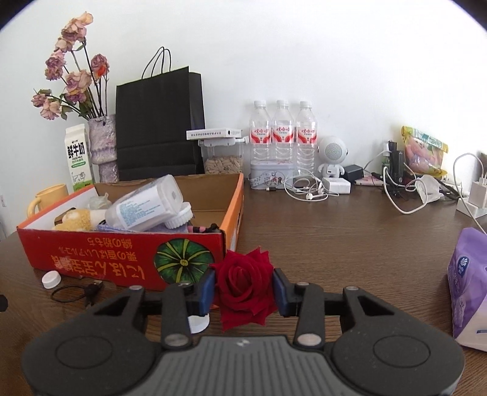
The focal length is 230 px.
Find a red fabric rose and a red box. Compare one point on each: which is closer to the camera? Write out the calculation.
Red fabric rose: pixel (244, 296), depth ≈ 12.7 cm
Red box: pixel (125, 259), depth ≈ 20.1 cm
Compare the depths: 12.7 < 20.1
Closer: red fabric rose
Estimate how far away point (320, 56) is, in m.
0.507
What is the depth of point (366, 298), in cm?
7.8
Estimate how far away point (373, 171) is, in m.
0.605
